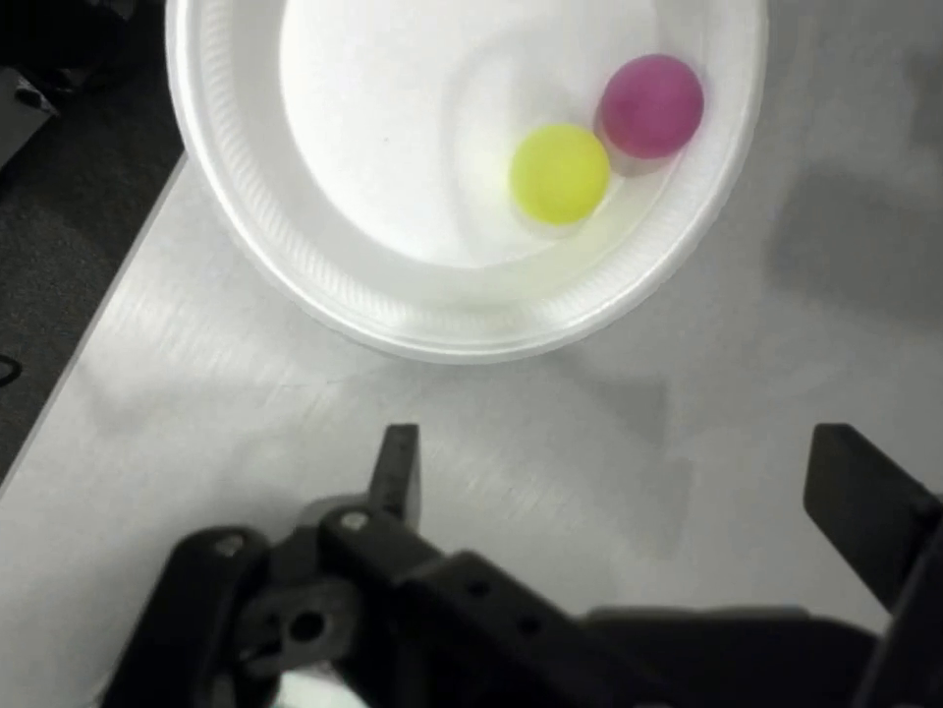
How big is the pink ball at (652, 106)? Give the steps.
Real size ~ 3.9 cm
Edges: (608, 84), (695, 128)
Apparent size = sqrt((695 - 608)**2 + (128 - 84)**2) = 97 px
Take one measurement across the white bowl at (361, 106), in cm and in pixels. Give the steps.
Real size ~ 21.0 cm
Edges: (208, 181), (734, 181)
Apparent size = 734 - 208 = 526 px
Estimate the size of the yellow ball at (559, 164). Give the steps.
Real size ~ 3.8 cm
Edges: (559, 125), (559, 223)
Apparent size = 223 - 125 = 98 px
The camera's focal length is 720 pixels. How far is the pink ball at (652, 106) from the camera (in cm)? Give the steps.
Depth = focal length * real size / apparent size = 720 * 3.9 / 97 = 28.9 cm
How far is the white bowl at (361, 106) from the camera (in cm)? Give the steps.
Depth = focal length * real size / apparent size = 720 * 21.0 / 526 = 28.7 cm
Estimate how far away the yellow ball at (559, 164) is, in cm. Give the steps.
Depth = focal length * real size / apparent size = 720 * 3.8 / 98 = 27.9 cm
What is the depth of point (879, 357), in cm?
37.9
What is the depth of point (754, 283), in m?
0.350
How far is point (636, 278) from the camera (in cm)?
31.0
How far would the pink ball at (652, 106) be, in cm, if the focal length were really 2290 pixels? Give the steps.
Depth = focal length * real size / apparent size = 2290 * 3.9 / 97 = 92.1 cm
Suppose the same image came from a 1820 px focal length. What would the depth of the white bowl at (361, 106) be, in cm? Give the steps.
Depth = focal length * real size / apparent size = 1820 * 21.0 / 526 = 72.7 cm
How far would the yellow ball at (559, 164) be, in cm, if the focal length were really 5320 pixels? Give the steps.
Depth = focal length * real size / apparent size = 5320 * 3.8 / 98 = 206.3 cm
